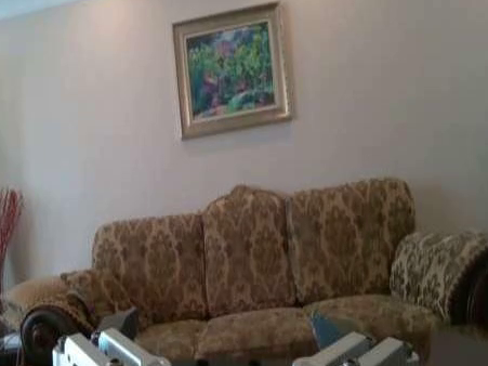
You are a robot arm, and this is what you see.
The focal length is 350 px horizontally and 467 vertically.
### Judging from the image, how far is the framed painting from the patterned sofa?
~1.10 meters.

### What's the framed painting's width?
~0.81 meters.

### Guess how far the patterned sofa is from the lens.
~2.15 meters.

